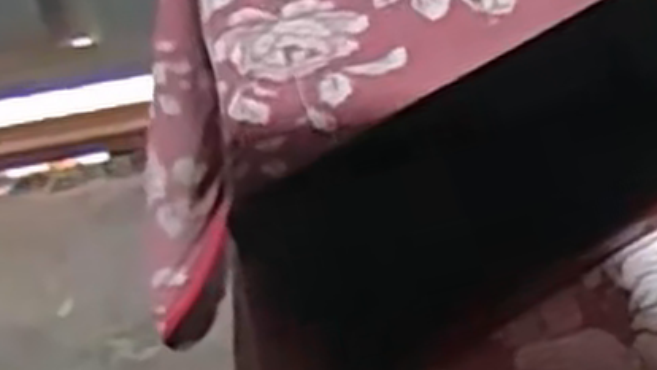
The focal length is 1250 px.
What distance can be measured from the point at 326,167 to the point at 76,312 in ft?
3.477

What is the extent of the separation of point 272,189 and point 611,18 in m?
0.123

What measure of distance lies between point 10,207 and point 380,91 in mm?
1197

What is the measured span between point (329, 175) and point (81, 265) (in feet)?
3.546

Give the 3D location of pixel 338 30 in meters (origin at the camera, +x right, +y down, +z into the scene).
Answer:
(0.004, -0.051, 0.420)

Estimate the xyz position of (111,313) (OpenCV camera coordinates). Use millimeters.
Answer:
(-232, 139, 1367)

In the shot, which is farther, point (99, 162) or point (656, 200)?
point (99, 162)

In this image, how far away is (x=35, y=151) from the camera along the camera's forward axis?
1561 millimetres

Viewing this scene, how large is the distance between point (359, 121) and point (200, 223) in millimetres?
253

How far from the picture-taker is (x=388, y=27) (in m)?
0.418

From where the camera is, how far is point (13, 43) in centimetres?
152.9

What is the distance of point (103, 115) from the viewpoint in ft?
5.031

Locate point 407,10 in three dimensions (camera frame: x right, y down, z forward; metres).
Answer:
(0.027, -0.059, 0.424)

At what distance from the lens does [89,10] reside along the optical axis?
4.914ft

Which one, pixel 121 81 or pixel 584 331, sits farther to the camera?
pixel 121 81

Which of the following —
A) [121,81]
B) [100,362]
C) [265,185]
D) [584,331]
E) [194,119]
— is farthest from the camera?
[121,81]

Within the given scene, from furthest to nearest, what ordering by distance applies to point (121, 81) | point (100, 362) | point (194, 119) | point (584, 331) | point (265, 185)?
point (121, 81)
point (100, 362)
point (194, 119)
point (265, 185)
point (584, 331)

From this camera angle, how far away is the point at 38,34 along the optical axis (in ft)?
5.008

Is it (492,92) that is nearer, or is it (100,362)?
(492,92)

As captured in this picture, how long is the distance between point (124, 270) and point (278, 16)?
1.000m

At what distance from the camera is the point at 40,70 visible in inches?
59.65

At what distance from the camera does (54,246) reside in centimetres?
143.4

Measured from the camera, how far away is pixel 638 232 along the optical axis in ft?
1.151
